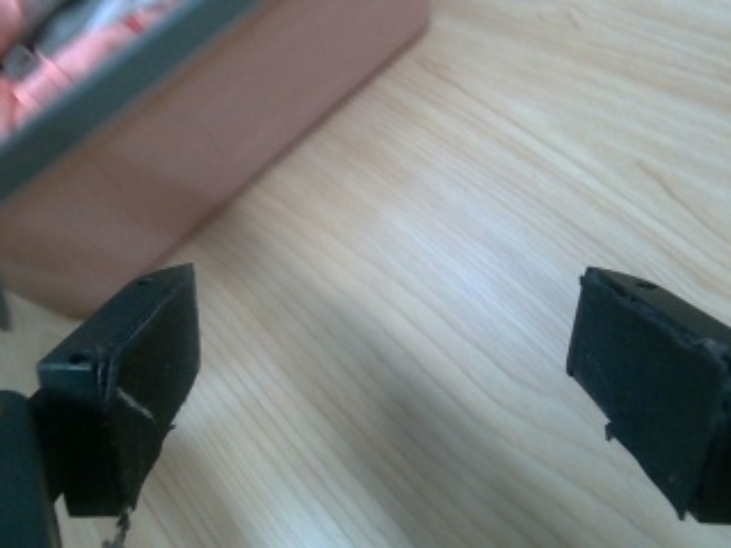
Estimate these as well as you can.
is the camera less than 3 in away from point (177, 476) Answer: nope
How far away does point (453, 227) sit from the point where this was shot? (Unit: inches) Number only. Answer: 7.9
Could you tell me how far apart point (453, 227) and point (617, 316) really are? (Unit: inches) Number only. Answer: 4.6
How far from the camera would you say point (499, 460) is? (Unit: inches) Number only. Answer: 6.1
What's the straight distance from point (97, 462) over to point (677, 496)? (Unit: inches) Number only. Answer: 3.3
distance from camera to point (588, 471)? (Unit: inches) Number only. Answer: 5.9
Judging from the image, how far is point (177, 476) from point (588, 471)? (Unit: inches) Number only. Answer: 5.4
